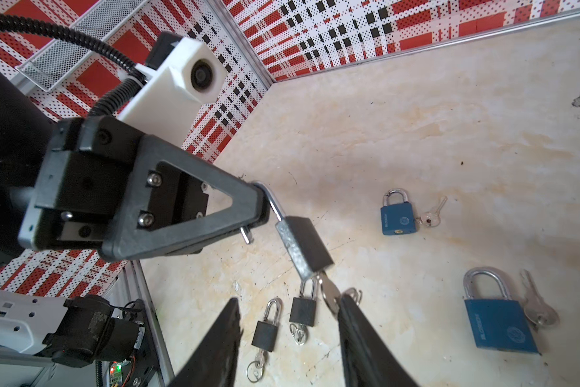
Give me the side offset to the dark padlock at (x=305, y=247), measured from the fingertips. right by 1.0 cm
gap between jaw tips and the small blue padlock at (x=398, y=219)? 23.0 cm
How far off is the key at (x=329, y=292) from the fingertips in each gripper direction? right by 1.9 cm, up by 0.8 cm, forward by 0.2 cm
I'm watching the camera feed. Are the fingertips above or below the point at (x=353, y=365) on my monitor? above
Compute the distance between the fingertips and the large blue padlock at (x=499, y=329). 20.3 cm
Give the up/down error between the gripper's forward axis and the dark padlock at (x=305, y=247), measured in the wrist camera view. up by 1.9 cm
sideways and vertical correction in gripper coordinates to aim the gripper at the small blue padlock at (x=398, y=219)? right by 14.2 cm, down by 7.2 cm
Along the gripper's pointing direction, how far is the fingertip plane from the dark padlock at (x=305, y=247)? 1.7 cm
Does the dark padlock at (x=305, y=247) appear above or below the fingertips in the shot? above
